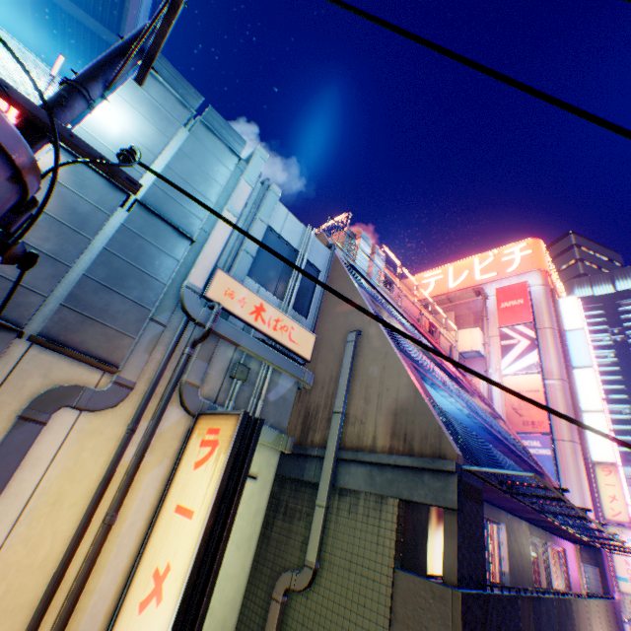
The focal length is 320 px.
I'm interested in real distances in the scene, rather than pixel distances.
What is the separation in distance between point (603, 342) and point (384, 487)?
281 ft

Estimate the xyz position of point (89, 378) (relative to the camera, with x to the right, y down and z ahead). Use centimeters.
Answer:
(-324, 90, 451)

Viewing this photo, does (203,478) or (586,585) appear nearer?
(203,478)

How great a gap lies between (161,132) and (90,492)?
5841mm

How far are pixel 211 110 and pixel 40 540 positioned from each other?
7.66m

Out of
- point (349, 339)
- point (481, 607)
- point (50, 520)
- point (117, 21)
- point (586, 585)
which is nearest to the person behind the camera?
point (50, 520)

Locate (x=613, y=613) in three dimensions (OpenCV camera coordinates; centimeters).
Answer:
(1258, 1258, 1330)

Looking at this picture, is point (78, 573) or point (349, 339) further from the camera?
point (349, 339)

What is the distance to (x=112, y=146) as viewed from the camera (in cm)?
499

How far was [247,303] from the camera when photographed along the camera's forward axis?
6.41m

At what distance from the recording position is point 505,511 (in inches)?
415

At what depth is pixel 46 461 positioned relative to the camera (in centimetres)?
401

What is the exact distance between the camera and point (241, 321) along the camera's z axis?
6562mm

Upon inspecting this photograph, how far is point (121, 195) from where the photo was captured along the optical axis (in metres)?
4.93

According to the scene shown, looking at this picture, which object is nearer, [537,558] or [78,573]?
[78,573]

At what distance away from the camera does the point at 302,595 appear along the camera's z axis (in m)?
6.52

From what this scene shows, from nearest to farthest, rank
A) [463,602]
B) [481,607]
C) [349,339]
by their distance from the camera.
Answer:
[463,602], [481,607], [349,339]

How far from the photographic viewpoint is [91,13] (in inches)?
642

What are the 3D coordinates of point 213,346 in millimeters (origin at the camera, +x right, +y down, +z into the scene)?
(-1864, 567, 5762)

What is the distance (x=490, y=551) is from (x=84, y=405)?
11378mm

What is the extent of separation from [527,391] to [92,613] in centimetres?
2756

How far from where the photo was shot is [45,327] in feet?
12.9

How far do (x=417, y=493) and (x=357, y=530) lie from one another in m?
1.55
